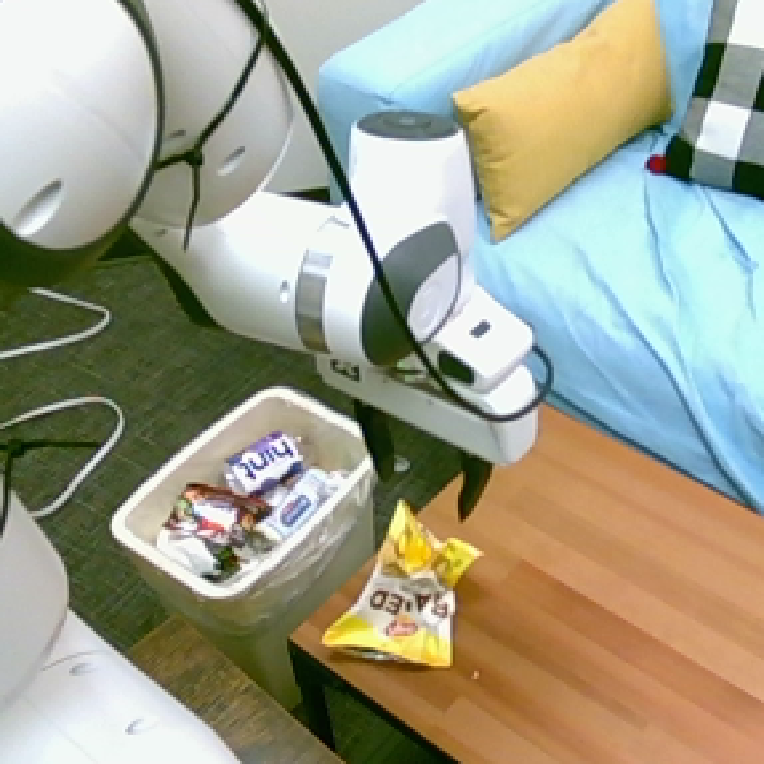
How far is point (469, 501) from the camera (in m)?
0.892
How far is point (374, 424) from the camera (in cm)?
90.5
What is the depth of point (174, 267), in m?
0.653
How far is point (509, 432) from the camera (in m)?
0.793
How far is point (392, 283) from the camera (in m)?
0.645
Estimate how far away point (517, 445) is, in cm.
81.0
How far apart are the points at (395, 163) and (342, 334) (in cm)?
11.8
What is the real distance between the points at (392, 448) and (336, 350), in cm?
26.8
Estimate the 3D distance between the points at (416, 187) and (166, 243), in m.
0.167
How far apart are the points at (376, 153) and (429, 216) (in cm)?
5.3
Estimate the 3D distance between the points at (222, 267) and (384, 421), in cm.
26.8
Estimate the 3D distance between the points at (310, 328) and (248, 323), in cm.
4.7
